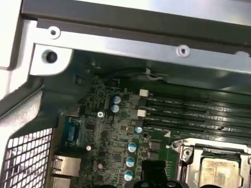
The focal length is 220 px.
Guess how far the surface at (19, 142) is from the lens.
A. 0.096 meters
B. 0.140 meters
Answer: B
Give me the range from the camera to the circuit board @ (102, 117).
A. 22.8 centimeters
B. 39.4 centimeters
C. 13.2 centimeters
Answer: A
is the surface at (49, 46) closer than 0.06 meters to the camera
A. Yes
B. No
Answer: B
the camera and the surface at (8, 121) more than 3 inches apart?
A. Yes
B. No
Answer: A
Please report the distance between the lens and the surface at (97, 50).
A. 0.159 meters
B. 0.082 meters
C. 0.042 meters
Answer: B
